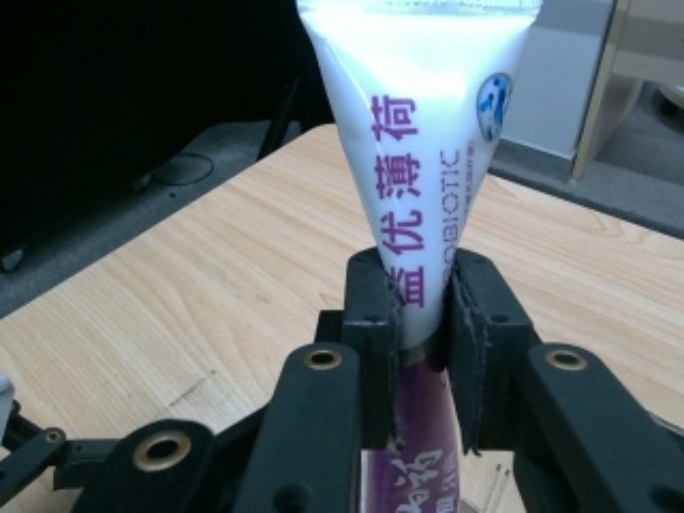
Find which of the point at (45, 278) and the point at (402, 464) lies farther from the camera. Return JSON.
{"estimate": "point at (45, 278)"}
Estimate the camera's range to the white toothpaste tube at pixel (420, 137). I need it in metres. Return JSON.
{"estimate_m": 0.08}
